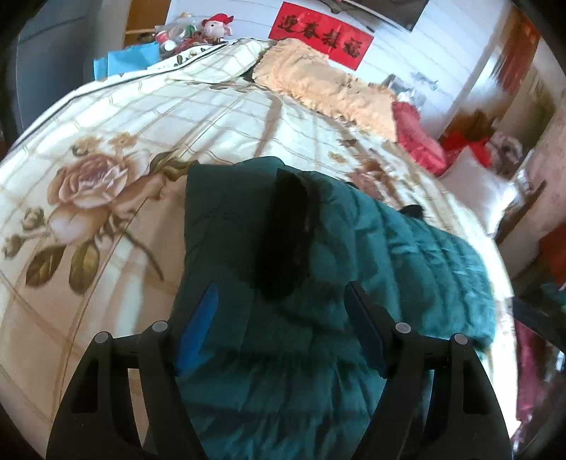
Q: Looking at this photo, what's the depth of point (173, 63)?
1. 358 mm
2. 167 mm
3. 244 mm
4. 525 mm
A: 4
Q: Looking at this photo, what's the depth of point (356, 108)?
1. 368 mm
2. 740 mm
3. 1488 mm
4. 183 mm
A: 2
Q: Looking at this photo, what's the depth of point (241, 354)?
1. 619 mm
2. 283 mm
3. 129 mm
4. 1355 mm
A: 3
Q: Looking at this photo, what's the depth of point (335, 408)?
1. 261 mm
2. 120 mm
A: 2
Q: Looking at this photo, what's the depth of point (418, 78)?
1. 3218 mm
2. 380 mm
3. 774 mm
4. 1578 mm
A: 3
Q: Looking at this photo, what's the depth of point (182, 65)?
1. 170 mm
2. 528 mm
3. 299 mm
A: 2
